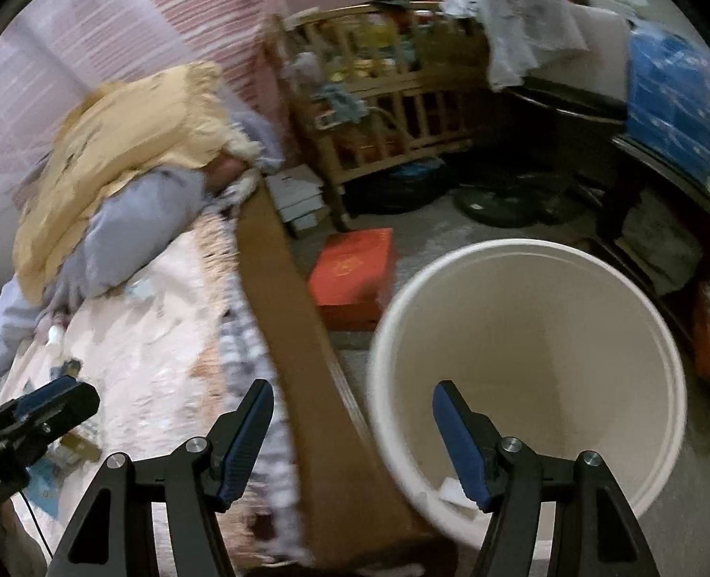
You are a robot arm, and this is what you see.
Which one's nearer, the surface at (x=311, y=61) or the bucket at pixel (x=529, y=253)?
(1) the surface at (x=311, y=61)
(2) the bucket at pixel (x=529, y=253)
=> (2)
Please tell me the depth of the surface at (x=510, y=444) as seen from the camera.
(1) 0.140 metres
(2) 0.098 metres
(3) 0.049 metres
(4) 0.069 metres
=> (4)
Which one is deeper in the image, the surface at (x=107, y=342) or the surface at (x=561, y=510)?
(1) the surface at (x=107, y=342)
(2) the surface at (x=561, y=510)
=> (1)
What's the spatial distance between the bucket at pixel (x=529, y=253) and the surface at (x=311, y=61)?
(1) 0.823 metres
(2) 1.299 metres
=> (1)
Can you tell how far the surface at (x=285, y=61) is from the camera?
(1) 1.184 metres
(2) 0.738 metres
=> (2)
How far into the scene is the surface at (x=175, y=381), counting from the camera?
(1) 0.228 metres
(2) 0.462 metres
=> (1)
